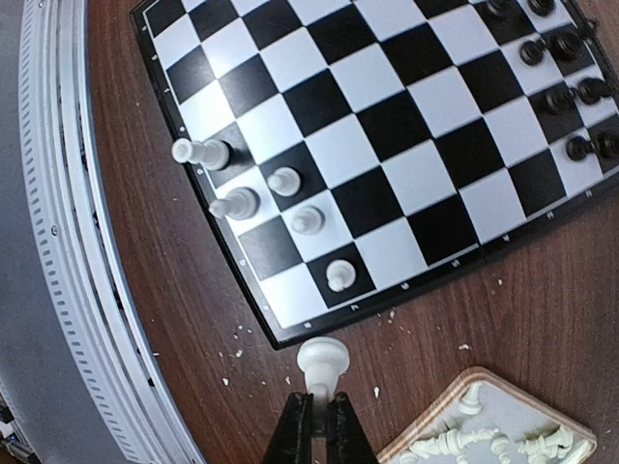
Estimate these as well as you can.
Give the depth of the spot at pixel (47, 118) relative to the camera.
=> 240 millimetres
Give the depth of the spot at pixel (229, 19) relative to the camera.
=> 177 millimetres
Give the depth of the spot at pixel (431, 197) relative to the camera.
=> 169 millimetres
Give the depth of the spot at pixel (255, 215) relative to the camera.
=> 192 millimetres
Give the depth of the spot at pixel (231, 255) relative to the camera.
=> 198 millimetres
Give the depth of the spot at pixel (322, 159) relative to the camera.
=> 178 millimetres
